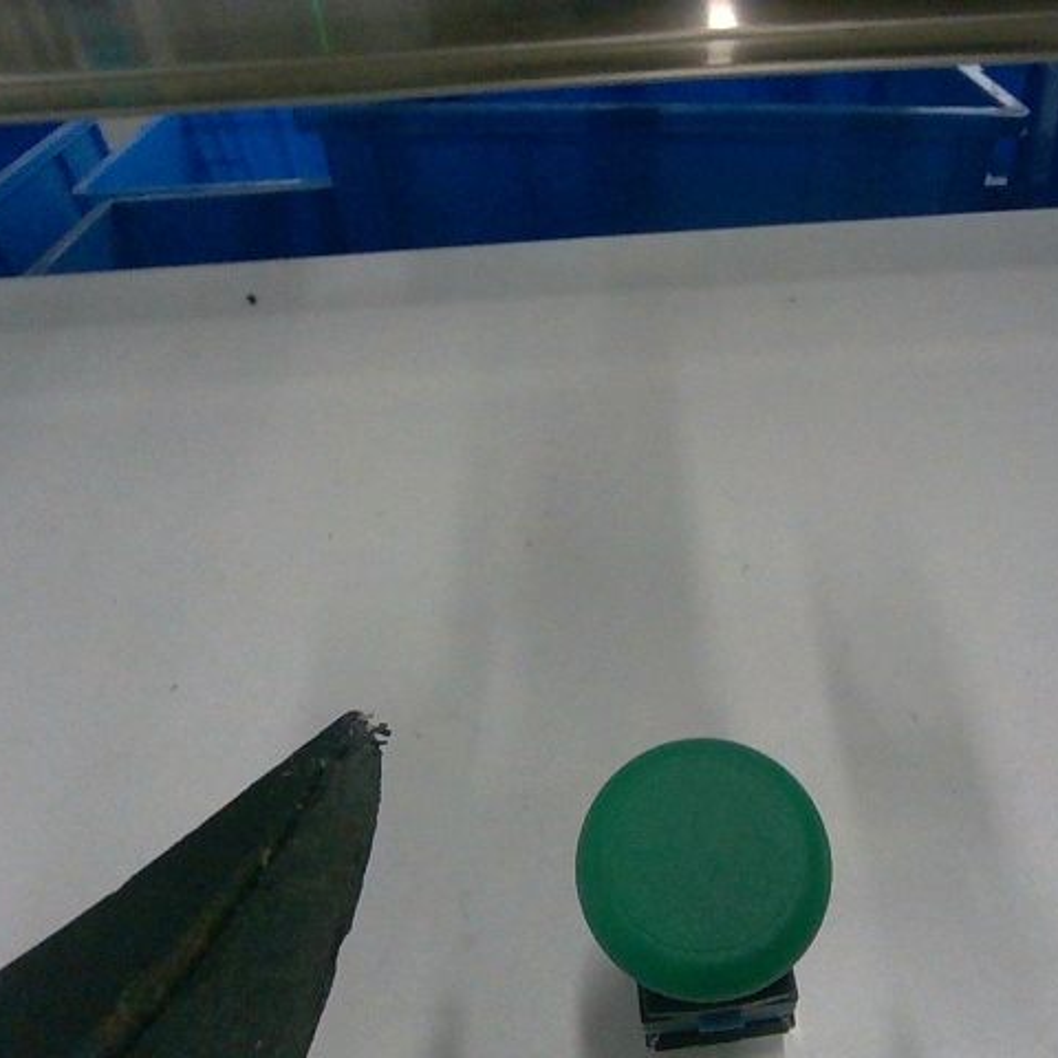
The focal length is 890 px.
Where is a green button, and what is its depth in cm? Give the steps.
Position in the image: (704, 876)
Edge pixels: (704, 739), (704, 1001)
Apparent size = 1001 - 739 = 262 px
Real size ≈ 3.7 cm
Distance = focal length × real size / apparent size = 890 × 3.7 / 262 = 12.6 cm
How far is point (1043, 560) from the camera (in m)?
0.255
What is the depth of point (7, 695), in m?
0.243
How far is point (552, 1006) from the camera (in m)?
0.188
